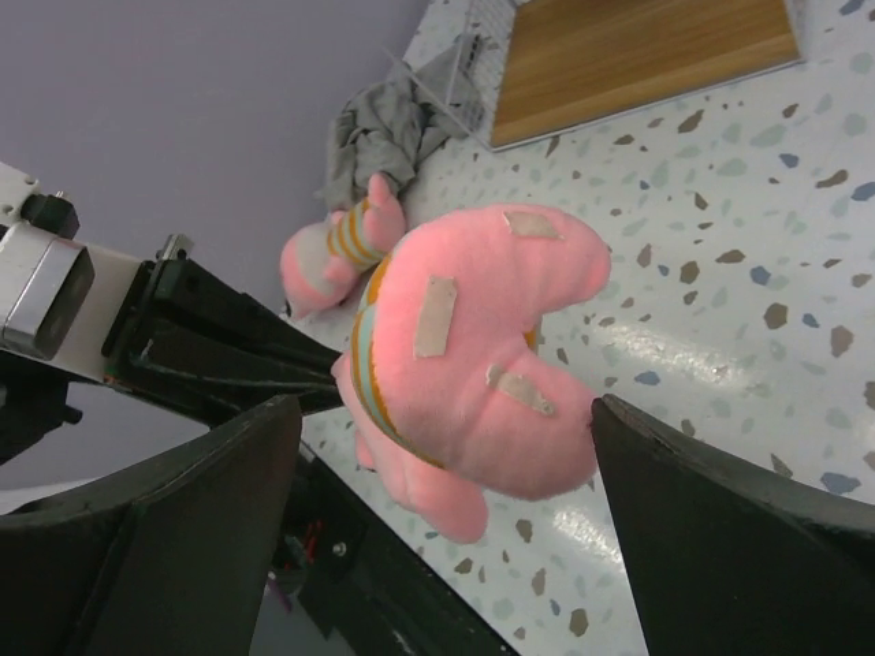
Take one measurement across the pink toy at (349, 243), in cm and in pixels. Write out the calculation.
Physical span ≈ 17.0 cm
Opposite edges: (286, 291), (400, 206)
Span in pixels = √((400 - 286)² + (291 - 206)²) = 142 px
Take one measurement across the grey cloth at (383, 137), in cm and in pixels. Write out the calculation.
Physical span ≈ 25.8 cm
Opposite edges: (320, 194), (475, 57)
Span in pixels = √((475 - 320)² + (194 - 57)²) = 207 px
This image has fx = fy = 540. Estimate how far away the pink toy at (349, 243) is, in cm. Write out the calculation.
Distance from the camera = focal length × physical span / span in pixels = 540 × 17.0 / 142 = 64.6 cm
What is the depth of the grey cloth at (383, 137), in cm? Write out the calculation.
Distance from the camera = focal length × physical span / span in pixels = 540 × 25.8 / 207 = 67.3 cm
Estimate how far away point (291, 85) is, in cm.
71.8
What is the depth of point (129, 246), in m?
0.657
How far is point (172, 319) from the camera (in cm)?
24.9
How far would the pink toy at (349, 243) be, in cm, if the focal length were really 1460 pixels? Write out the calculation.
Distance from the camera = focal length × physical span / span in pixels = 1460 × 17.0 / 142 = 174.8 cm
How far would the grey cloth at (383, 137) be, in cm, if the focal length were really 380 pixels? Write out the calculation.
Distance from the camera = focal length × physical span / span in pixels = 380 × 25.8 / 207 = 47.4 cm
